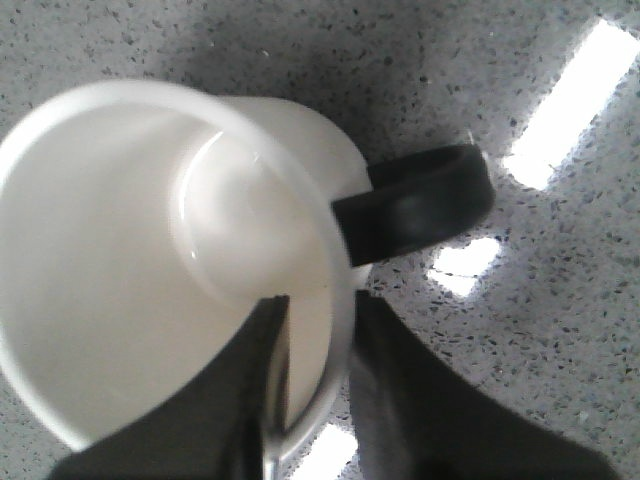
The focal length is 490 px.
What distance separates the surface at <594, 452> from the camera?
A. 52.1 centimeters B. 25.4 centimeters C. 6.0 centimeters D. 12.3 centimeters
C.

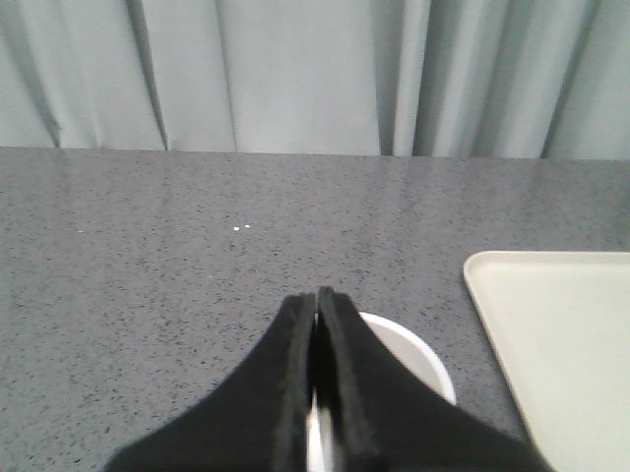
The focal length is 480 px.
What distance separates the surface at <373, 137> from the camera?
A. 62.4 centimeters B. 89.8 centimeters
A.

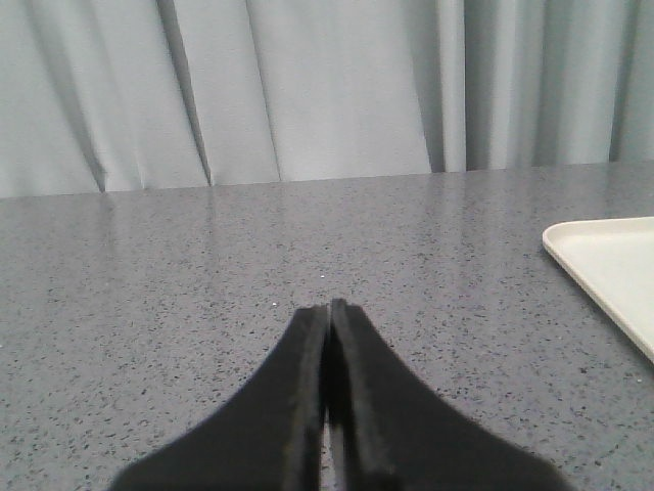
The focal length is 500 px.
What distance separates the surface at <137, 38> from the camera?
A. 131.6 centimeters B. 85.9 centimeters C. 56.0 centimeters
C.

